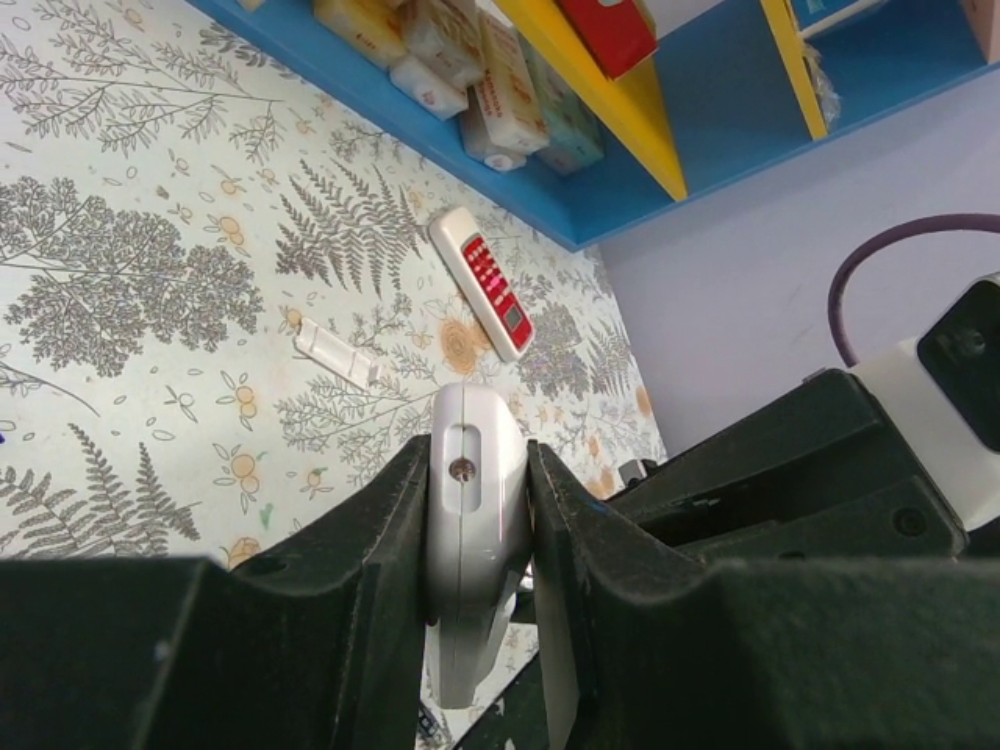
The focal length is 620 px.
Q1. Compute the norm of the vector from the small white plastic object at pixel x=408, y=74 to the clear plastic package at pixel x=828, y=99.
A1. 36 cm

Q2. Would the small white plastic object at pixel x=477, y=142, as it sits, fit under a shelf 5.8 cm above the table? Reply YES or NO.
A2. YES

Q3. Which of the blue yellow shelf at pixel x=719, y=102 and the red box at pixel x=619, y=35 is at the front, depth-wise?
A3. the red box

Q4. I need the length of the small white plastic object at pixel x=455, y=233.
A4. 13 cm

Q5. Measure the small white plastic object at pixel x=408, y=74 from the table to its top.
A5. 4 cm

